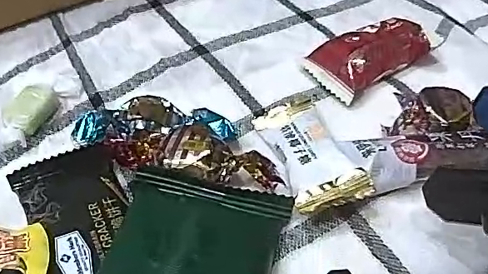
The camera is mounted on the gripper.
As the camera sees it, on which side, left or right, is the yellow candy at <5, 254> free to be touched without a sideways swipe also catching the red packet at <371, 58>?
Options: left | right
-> left
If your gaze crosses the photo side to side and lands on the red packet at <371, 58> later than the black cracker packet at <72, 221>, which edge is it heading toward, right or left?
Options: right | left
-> right
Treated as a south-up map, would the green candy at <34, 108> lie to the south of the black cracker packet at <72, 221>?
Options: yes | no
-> yes
